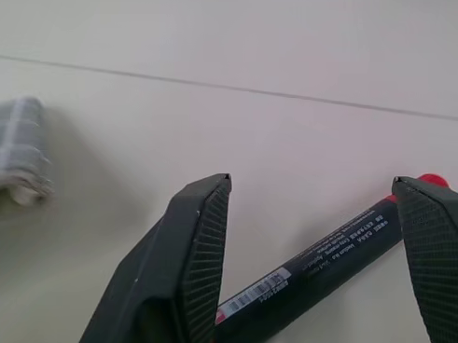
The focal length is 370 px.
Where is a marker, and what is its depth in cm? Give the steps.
Location: (316, 274)
Edge pixels: (284, 263), (315, 304)
Apparent size = √((315 − 284)² + (304 − 263)²) = 51 px
Real size ≈ 1.7 cm
Depth = focal length × real size ÷ apparent size = 370 × 1.7 ÷ 51 = 12.3 cm
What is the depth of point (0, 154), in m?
0.15
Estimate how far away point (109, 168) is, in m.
0.17
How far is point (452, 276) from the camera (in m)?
0.07
